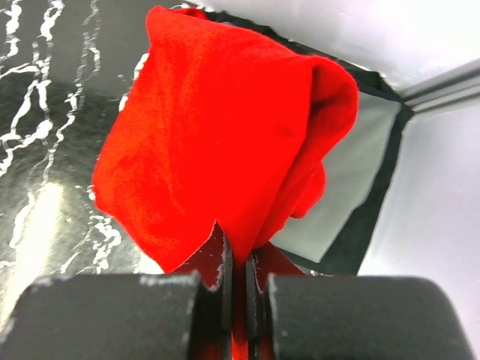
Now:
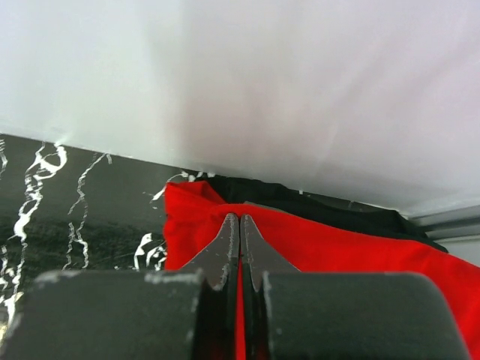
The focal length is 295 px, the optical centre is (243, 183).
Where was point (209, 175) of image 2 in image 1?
[208, 9]
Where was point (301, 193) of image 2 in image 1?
[290, 41]
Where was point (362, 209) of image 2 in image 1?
[347, 68]
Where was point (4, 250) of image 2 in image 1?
[35, 46]
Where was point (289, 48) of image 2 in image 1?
out of view
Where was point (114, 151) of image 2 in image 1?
out of view
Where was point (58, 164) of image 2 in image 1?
out of view
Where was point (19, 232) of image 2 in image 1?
[45, 33]
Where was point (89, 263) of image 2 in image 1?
[99, 69]
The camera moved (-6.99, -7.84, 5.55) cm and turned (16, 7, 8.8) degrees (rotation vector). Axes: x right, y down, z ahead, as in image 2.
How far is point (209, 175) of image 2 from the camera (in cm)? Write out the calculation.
Match in image 1: (208, 9)
Lens distortion: small
Without the rotation = (208, 9) rotated by (-16, -7, -8.8) degrees = (158, 113)
Shift in y = 113 − 175 = -62 px
Pixels from centre = 113 − 183 = -70 px
Depth = (focal length × move down − pixels from centre × move ahead) / shift = (295 × (-7.84) − (-70) × 5.55) / (-62) = (-2312.8 − (-388.5)) / (-62) = -1924.3 / (-62) = 31.0 cm
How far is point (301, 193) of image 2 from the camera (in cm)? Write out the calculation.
Match in image 1: (290, 41)
Lens distortion: small
Without the rotation = (290, 41) rotated by (-16, -7, -8.8) degrees = (237, 131)
Shift in x = 237 − 301 = -64 px
Pixels from centre = 237 − 243 = -6 px
Depth = (focal length × move right − pixels from centre × move ahead) / shift = (295 × (-6.99) − (-6) × 5.55) / (-64) = (-2062.05 − (-33.3)) / (-64) = -2028.75 / (-64) = 31.7 cm
